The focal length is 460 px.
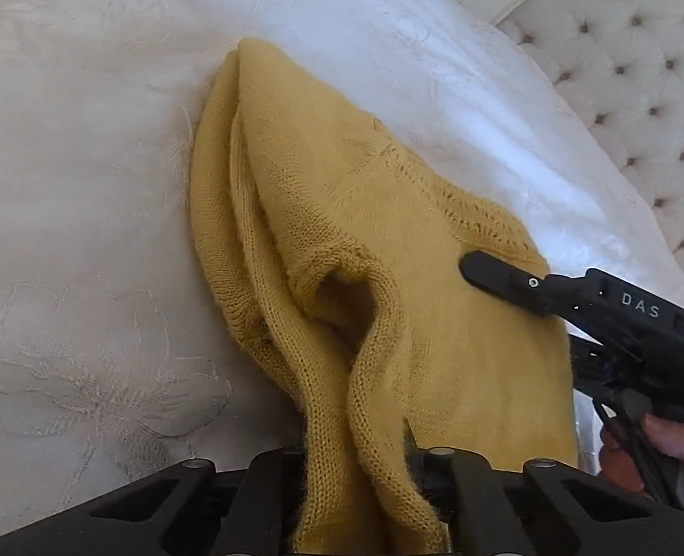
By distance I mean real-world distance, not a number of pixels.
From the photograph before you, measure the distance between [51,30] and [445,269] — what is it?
8.34 inches

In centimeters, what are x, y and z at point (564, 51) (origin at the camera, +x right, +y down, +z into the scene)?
(63.7, -69.0, 112.8)

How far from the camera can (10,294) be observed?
0.10 m

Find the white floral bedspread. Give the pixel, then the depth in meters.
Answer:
[37,208], 0.115 meters

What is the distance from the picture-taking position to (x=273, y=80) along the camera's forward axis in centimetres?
18.7

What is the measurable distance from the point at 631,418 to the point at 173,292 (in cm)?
21.6

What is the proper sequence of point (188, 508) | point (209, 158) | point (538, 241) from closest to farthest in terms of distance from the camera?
point (188, 508), point (209, 158), point (538, 241)

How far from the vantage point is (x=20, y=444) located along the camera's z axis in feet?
0.27

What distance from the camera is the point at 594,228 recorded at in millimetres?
559

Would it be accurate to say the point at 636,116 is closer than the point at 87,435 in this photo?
No

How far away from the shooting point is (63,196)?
0.12 metres

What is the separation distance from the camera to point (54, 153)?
0.13 meters

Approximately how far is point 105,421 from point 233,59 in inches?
6.85

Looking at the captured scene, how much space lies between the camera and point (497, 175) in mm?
386

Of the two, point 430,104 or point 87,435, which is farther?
point 430,104

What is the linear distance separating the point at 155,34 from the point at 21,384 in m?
0.17

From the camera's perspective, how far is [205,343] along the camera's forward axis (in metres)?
0.13

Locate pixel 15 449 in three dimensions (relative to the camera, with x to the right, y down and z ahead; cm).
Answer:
(-7.6, 3.6, 8.0)

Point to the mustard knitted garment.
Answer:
(377, 234)
